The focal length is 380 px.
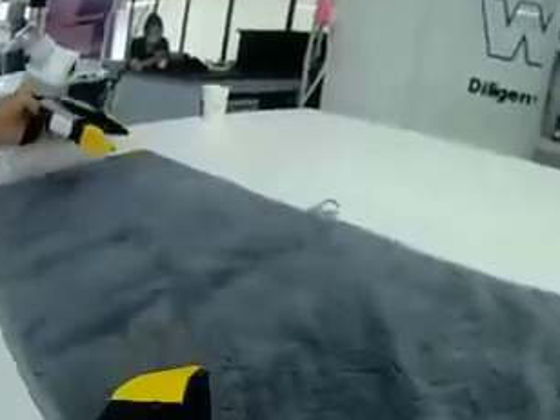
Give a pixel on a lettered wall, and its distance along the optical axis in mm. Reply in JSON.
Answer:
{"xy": [513, 31], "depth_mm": 2074}

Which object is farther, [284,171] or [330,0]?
[330,0]

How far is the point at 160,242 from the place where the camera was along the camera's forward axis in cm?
34.2

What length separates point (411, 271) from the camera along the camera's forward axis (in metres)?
0.311

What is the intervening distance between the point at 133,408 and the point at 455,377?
0.602 feet

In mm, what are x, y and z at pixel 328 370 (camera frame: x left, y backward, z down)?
(-23, -209, 92)

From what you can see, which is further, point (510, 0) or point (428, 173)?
point (510, 0)

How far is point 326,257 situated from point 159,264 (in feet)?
0.475

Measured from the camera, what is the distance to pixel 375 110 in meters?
2.831

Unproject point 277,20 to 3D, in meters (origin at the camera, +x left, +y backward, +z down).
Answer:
(0.158, -3.978, -2.078)

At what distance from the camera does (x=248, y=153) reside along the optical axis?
671 mm

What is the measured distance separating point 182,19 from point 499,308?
5811 millimetres

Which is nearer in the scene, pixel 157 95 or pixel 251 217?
pixel 251 217

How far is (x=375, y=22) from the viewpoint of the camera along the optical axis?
8.660 ft

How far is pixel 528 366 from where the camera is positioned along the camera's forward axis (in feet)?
0.639

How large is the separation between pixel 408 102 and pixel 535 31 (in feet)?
3.576

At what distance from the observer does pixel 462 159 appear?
2.606 ft

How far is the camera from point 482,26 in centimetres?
220.9
